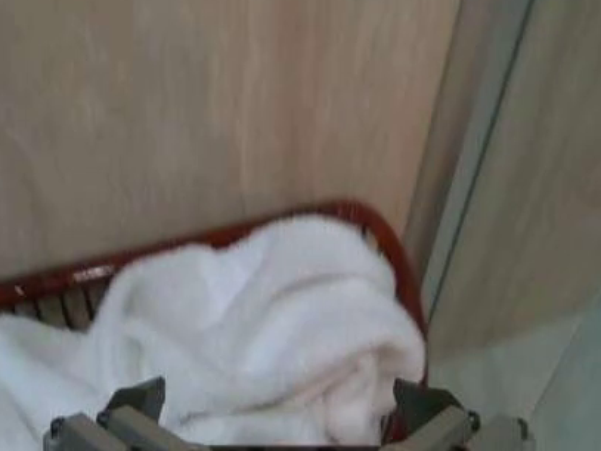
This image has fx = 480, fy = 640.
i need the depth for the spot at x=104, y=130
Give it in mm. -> 344 mm
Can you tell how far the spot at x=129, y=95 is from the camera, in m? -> 0.338 m
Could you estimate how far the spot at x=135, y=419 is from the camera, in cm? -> 15.2 cm
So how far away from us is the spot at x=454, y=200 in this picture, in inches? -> 18.4 in
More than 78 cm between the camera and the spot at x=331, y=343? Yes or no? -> no
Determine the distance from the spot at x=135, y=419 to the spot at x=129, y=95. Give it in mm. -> 231 mm
